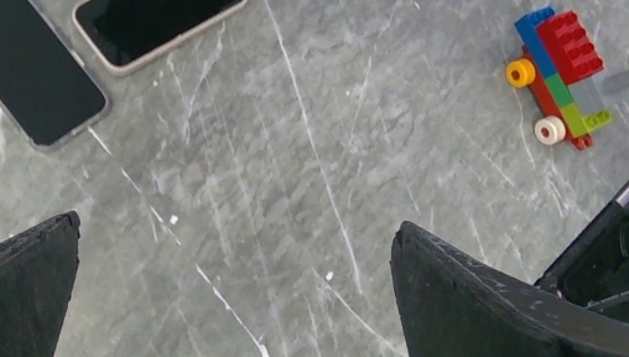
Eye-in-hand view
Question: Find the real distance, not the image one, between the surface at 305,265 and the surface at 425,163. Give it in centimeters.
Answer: Around 15.6 cm, point to point.

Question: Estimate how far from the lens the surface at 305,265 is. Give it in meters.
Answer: The depth is 0.467 m.

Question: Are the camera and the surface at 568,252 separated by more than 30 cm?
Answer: yes

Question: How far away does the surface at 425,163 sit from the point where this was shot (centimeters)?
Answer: The camera is 52.4 cm from the surface at 425,163.

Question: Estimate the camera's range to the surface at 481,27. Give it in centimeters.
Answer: The camera is 57.8 cm from the surface at 481,27.

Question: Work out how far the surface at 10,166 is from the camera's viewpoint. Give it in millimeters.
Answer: Around 409 mm.

